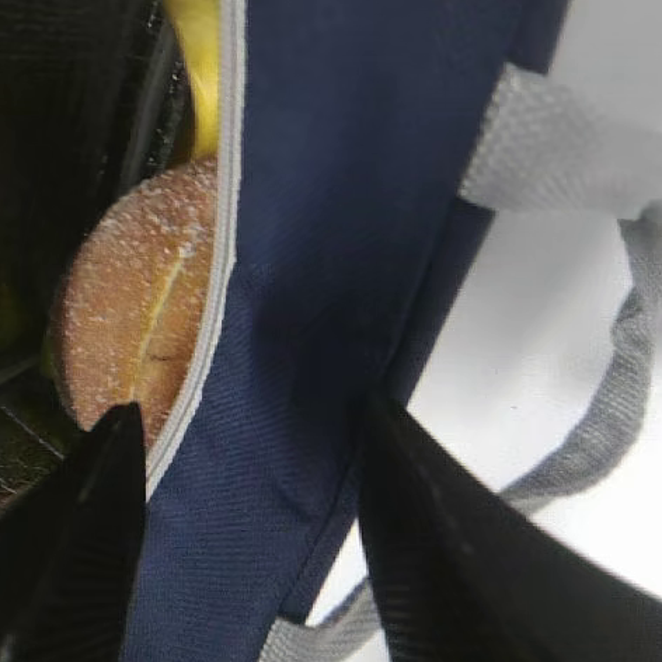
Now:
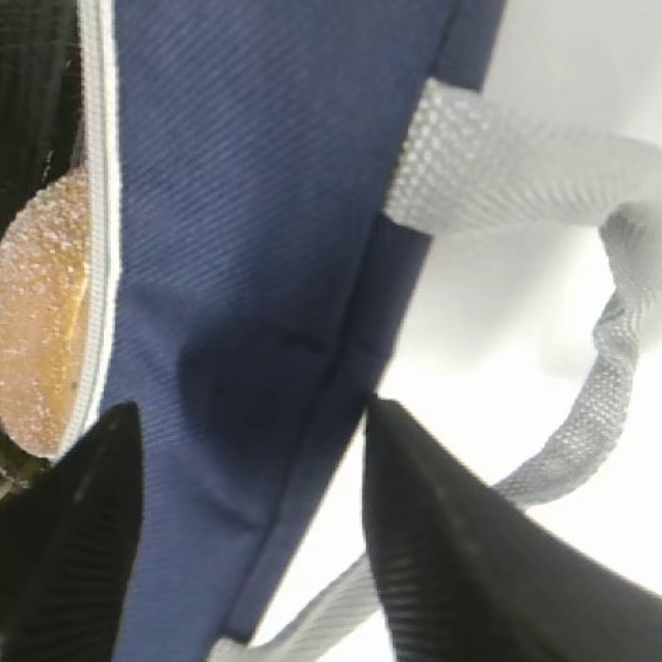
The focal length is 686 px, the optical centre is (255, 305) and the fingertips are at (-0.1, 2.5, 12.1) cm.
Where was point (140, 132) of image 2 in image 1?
[259, 127]
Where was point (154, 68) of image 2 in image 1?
[274, 65]
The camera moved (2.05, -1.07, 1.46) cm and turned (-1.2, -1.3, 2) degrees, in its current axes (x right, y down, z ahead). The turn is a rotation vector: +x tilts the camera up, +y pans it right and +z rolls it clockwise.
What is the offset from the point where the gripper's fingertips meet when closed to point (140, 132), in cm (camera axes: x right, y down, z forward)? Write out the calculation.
In image 1: (259, 127)
Lens distortion: small
Corrected for the turn = (259, 127) rotated by (1.2, 1.3, -2) degrees = (268, 111)
Shift in x = 268 - 140 = 128 px
Pixels from centre = 268 - 255 = 13 px
Depth = (focal length * move right - pixels from centre * move ahead) / shift = (686 * 2.05 - 13 * 1.46) / 128 = (1406.3 - 18.98) / 128 = 1387.32 / 128 = 10.8 cm
Right of the camera = (x - centre x) * depth / focal length = (140 - 255) * 10.8 / 686 = -1.8 cm
Down from the camera = (y - centre y) * depth / focal length = (132 - 305) * 10.8 / 686 = -2.7 cm
From the fingertips = (right, down, depth) - fingertips = (-1.8, -2.7, 10.8) - (-0.1, 2.5, 12.1) = (-1.7, -5.2, -1.3) cm
If I closed now, would that point be between the fingertips? no
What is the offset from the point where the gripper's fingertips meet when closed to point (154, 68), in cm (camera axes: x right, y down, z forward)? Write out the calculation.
In image 1: (274, 65)
Lens distortion: small
Corrected for the turn = (274, 65) rotated by (1.2, 1.3, -2) degrees = (281, 48)
Shift in x = 281 - 154 = 127 px
Pixels from centre = 281 - 255 = 26 px
Depth = (focal length * move right - pixels from centre * move ahead) / shift = (686 * 2.05 - 26 * 1.46) / 127 = (1406.3 - 37.96) / 127 = 1368.34 / 127 = 10.8 cm
Right of the camera = (x - centre x) * depth / focal length = (154 - 255) * 10.8 / 686 = -1.6 cm
Down from the camera = (y - centre y) * depth / focal length = (68 - 305) * 10.8 / 686 = -3.7 cm
From the fingertips = (right, down, depth) - fingertips = (-1.6, -3.7, 10.8) - (-0.1, 2.5, 12.1) = (-1.5, -6.2, -1.3) cm
If I closed now, would that point be between the fingertips? no
